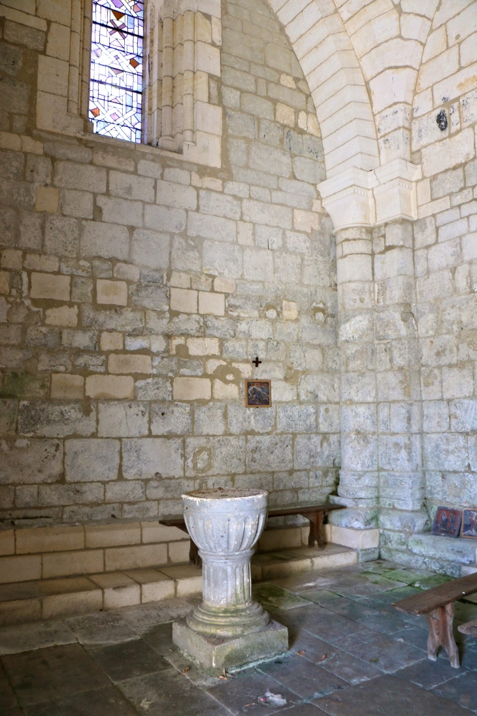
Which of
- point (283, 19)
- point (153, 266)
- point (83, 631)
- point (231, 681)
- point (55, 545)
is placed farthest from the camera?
point (283, 19)

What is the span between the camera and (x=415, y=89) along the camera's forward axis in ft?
17.5

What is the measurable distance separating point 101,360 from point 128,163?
5.75 ft

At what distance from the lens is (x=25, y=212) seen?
4230 mm

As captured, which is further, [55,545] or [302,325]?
[302,325]

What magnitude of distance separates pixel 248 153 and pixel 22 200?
7.50 feet

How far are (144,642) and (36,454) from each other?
5.43 feet

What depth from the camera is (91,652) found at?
2980mm

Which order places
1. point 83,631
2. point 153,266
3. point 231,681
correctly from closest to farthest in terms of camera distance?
point 231,681 < point 83,631 < point 153,266

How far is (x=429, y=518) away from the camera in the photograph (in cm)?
491

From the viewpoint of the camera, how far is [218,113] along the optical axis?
5.25m

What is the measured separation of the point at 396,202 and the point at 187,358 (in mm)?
2550

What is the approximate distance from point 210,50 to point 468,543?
199 inches

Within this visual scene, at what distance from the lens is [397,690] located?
8.46 ft

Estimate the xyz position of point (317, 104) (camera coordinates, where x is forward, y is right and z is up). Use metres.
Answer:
(5.89, 0.87, 2.76)

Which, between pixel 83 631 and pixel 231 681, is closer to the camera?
pixel 231 681

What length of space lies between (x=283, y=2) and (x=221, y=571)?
5.66m

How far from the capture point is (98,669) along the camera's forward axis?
2.77 meters

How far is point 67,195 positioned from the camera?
4406mm

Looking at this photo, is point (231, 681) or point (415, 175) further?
point (415, 175)

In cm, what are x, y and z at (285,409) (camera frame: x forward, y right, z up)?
(530, 47, -50)

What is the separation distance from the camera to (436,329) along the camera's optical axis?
5.02m

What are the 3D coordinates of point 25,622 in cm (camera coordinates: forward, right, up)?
(336, -133, -165)
